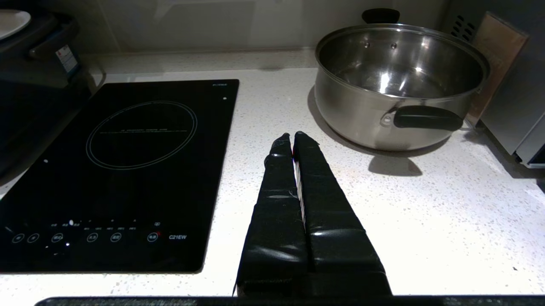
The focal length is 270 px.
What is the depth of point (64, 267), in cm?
30.3
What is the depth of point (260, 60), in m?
0.62
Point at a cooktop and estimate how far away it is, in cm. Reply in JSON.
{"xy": [107, 208], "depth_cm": 35.6}
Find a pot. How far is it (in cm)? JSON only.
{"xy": [402, 72], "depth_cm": 49.9}
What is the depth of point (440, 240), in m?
0.31
